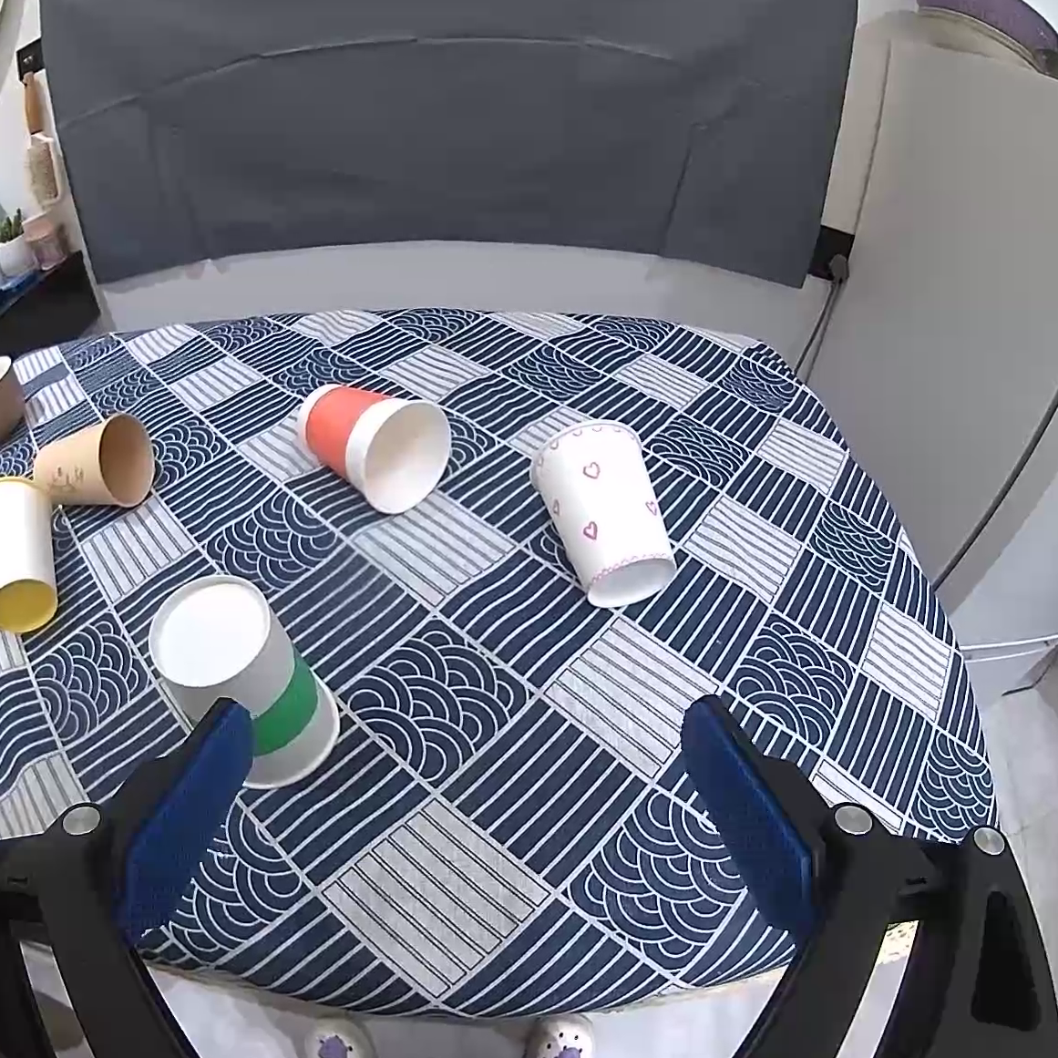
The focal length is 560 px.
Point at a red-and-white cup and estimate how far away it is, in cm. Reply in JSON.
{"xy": [387, 446], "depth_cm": 33.6}
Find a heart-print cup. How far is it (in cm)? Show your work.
Position in the image: (590, 476)
Endpoints: (574, 426), (632, 601)
Span in the image = sqrt((632 - 574)**2 + (601 - 426)**2) = 184 px
Physical span ~ 10.6 cm
Depth = focal length * physical span / span in the image = 560 * 10.6 / 184 = 32.3 cm
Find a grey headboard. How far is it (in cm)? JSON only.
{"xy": [245, 97], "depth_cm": 52.9}
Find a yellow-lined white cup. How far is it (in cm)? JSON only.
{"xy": [7, 517], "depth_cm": 28.3}
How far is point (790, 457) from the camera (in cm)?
41.7
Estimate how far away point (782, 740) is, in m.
0.26
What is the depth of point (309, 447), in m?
0.37
